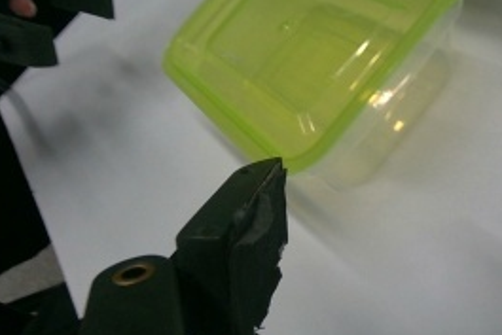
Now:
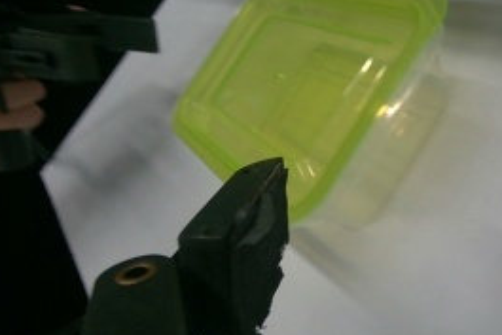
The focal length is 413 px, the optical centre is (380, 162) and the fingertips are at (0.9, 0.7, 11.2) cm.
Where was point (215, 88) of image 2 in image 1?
[211, 31]
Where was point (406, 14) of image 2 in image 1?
out of view
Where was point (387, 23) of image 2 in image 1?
out of view
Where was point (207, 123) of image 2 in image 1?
[199, 67]
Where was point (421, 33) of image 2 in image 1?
[439, 4]
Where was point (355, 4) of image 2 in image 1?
out of view
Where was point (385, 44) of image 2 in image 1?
[400, 10]
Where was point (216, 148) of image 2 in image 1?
[208, 92]
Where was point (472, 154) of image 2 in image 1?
[471, 130]
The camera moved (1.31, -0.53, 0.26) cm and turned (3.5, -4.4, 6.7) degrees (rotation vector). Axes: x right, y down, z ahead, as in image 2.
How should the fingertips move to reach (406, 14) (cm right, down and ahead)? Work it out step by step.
Match in image 1: out of view, so can't triangulate
Depth by eye ≈ 17.0 cm
Right of the camera = (x - centre x) · depth / focal length = (406 - 380) · 17.0 / 413 = 1.1 cm
Down from the camera = (y - centre y) · depth / focal length = (14 - 162) · 17.0 / 413 = -6.1 cm
Offset = (right, down, depth) - fingertips = (1.1, -6.1, 17.0) - (0.9, 0.7, 11.2) = (0.2, -6.8, 5.8) cm
Would the fingertips close on that exact spot? no
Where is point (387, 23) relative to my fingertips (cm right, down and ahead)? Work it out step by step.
Match in image 1: out of view, so can't triangulate
Depth by eye ≈ 17.8 cm
Right of the camera = (x - centre x) · depth / focal length = (387 - 380) · 17.8 / 413 = 0.3 cm
Down from the camera = (y - centre y) · depth / focal length = (23 - 162) · 17.8 / 413 = -6.0 cm
Offset = (right, down, depth) - fingertips = (0.3, -6.0, 17.8) - (0.9, 0.7, 11.2) = (-0.6, -6.7, 6.6) cm
Would the fingertips close on that exact spot? no
